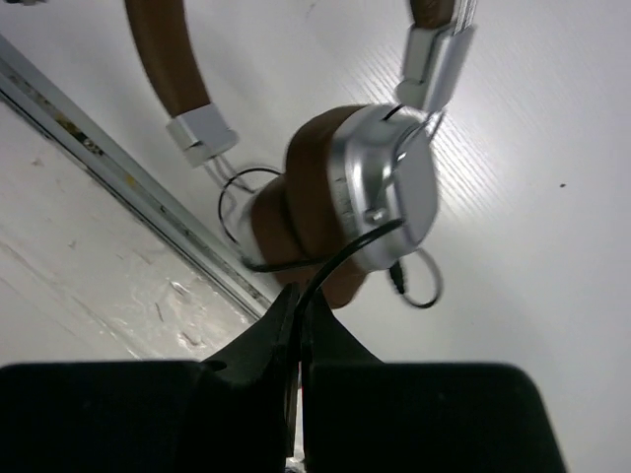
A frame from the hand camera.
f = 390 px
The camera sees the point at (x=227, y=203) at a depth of 0.33 metres.
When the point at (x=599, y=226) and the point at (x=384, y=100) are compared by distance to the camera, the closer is the point at (x=384, y=100).
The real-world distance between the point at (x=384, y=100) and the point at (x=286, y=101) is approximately 0.08 metres.
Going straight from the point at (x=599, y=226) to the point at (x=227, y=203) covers 0.36 metres.
